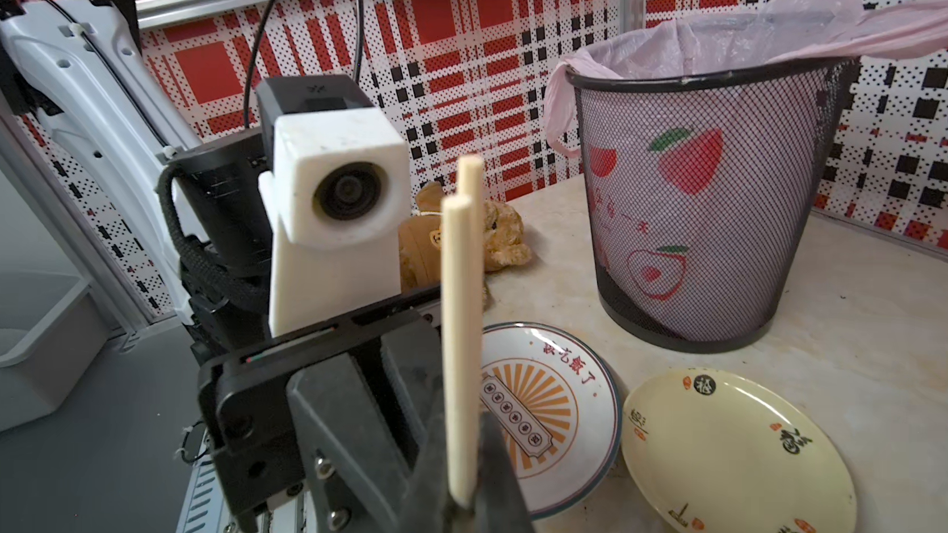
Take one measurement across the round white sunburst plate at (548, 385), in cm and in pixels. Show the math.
True size ~ 18.2 cm
Opposite edges: (518, 322), (590, 490)
Size in the image = sqrt((590 - 518)**2 + (490 - 322)**2) = 183 px
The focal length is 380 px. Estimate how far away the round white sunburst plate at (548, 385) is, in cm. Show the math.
Distance from the camera = focal length * true size / size in the image = 380 * 18.2 / 183 = 37.8 cm
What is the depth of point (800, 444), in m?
0.305
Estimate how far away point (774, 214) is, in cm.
32.6
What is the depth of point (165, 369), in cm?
54.5
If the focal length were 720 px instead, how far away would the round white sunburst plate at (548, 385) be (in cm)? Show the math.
Distance from the camera = focal length * true size / size in the image = 720 * 18.2 / 183 = 71.6 cm
